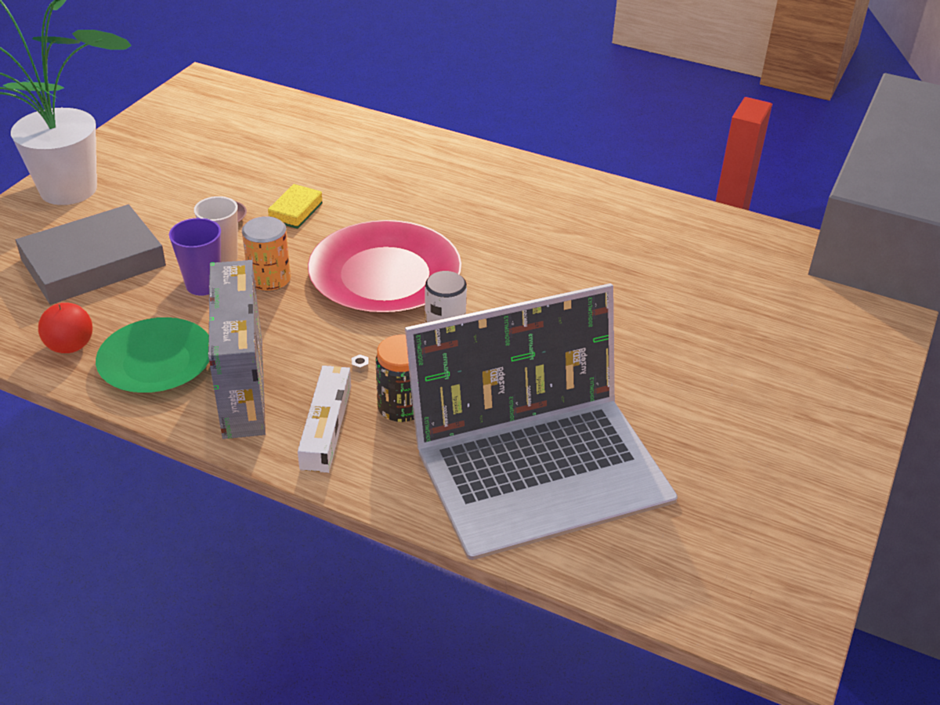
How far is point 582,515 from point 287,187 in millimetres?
974

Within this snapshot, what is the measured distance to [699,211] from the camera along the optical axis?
85.59 inches

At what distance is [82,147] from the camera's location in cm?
207.0

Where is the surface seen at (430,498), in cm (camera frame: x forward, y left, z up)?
(160.6, 5.6, -20.7)

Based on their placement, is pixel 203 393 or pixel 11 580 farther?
pixel 11 580

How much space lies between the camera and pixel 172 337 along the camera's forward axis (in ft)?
6.056

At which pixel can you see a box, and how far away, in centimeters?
[324, 419], 166.4 centimeters

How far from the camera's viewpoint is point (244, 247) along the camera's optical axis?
1911mm

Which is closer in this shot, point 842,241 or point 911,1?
point 842,241

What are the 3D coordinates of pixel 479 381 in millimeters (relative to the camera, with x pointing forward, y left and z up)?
(1650, -13, -42)

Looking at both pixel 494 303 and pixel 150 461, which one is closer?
pixel 494 303

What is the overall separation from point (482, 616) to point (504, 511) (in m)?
1.004

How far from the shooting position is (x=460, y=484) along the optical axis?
161.2 centimetres

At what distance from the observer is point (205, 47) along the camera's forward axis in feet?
14.920

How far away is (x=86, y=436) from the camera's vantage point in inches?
114.07

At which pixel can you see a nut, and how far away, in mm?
(358, 366), 1794 mm

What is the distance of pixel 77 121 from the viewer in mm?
2106

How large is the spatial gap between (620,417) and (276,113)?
1.119 metres

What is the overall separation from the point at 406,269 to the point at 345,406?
0.365 metres
